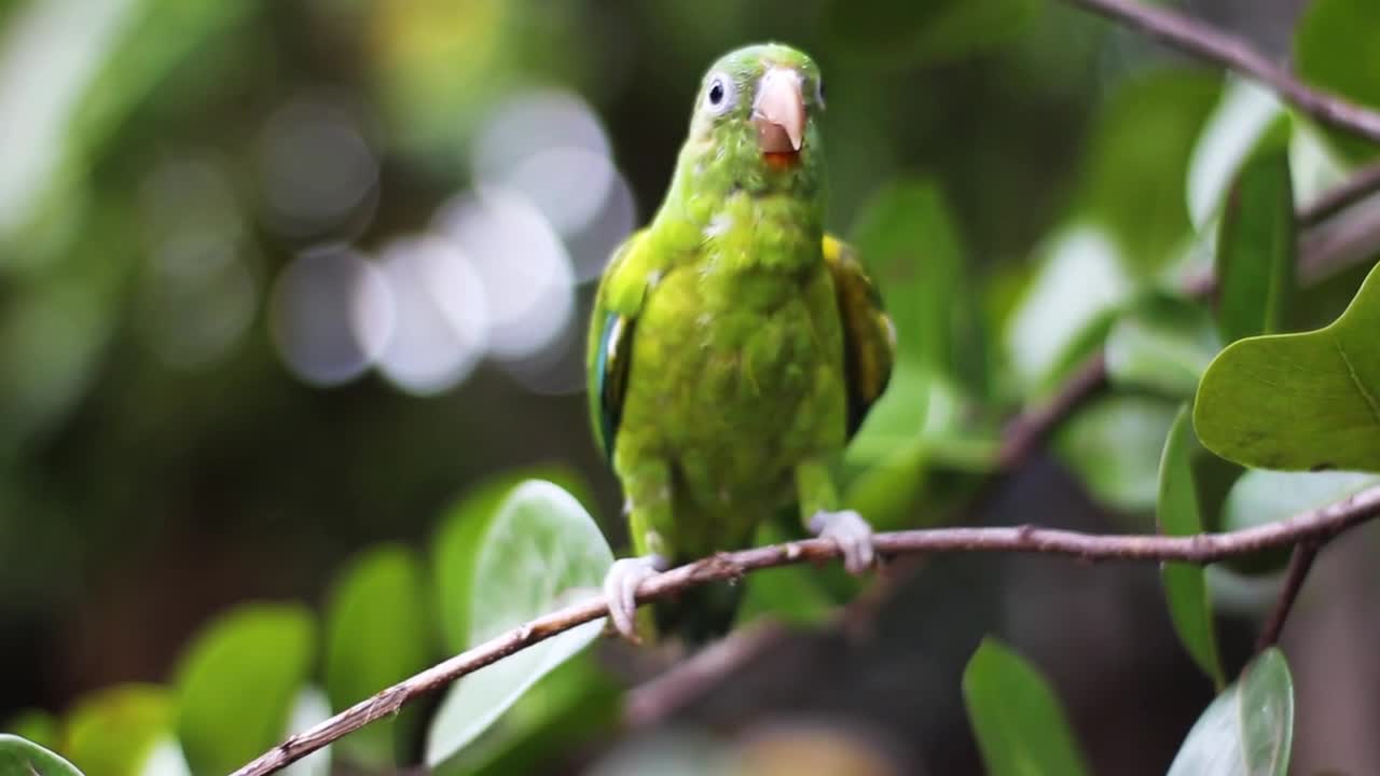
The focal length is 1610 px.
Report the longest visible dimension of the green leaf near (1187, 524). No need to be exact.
~7 centimeters
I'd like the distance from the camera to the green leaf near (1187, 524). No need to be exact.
~40 centimeters
